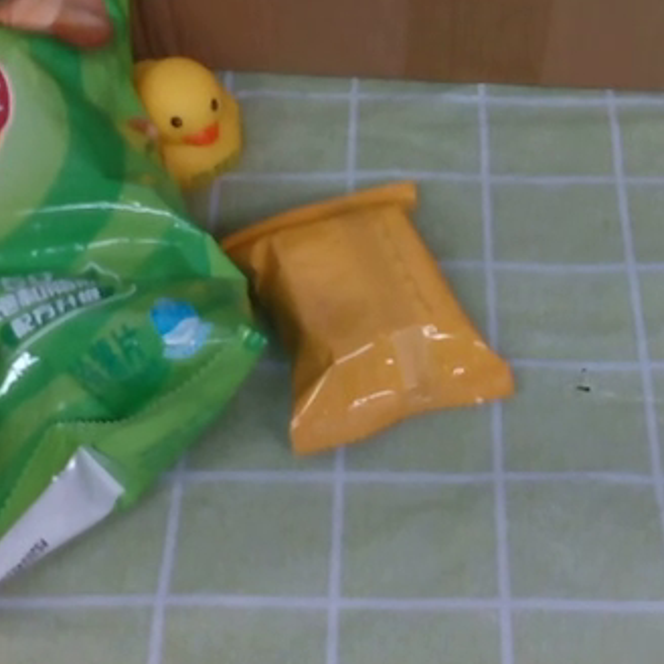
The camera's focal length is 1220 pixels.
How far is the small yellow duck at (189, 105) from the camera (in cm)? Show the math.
Actual size ≈ 4.2 cm
Edges: (172, 56), (213, 173)
Size in the image = √((213 - 172)² + (173 - 56)²) = 124 px
Depth = focal length · actual size / size in the image = 1220 · 4.2 / 124 = 41.3 cm
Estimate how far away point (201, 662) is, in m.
0.34
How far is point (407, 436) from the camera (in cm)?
37.6
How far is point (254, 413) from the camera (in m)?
0.38
